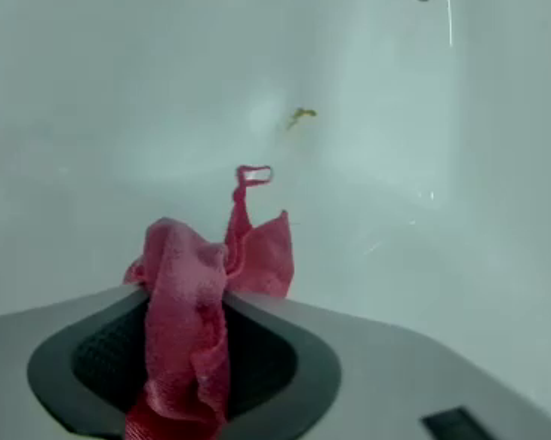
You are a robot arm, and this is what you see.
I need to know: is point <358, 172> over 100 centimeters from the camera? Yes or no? No
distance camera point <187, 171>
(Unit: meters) Around 0.352 meters
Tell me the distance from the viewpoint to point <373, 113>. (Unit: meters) Around 0.477 meters
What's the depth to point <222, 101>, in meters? Around 0.384 meters
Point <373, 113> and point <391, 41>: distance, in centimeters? Around 18.5 centimeters
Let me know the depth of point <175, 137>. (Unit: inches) Around 13.6 inches
